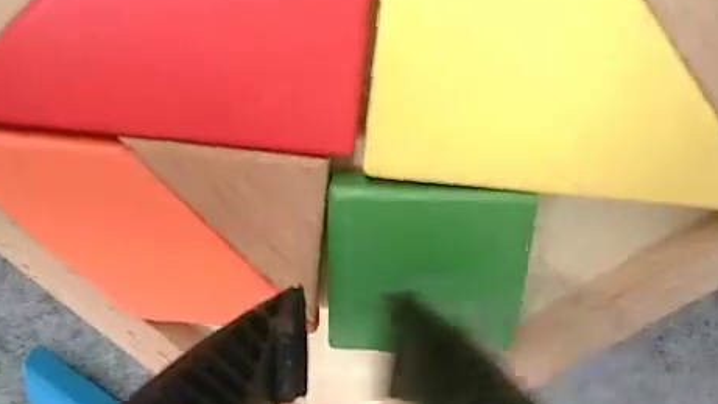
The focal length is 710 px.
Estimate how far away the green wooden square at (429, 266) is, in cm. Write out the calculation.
Real size ≈ 3.6 cm
Endpoints: (325, 258), (525, 275)
Size in pixels = √((525 − 325)² + (275 − 258)²) = 201 px
Depth = focal length × real size / size in pixels = 710 × 3.6 / 201 = 12.7 cm
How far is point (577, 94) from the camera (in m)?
0.112
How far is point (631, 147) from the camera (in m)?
0.116
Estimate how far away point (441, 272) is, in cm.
12.6
